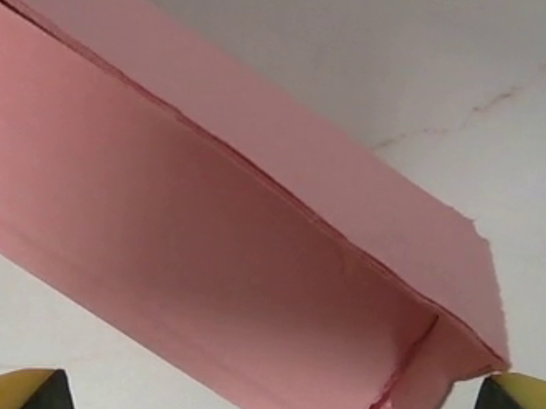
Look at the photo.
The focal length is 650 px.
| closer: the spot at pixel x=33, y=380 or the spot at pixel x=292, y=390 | the spot at pixel x=33, y=380 |
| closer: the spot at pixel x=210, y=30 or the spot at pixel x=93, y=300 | the spot at pixel x=93, y=300 |
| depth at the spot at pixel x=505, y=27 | 22.0 centimeters |
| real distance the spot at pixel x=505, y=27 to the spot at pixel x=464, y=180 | 5.5 centimeters |
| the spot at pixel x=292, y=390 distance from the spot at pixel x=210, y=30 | 13.4 centimeters |
